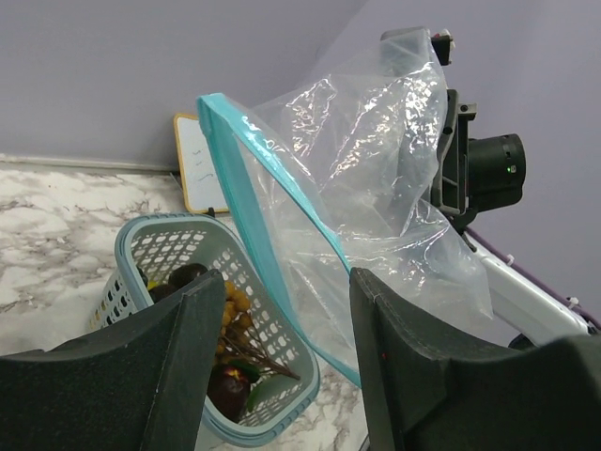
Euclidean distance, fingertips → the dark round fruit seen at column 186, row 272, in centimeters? 42.9
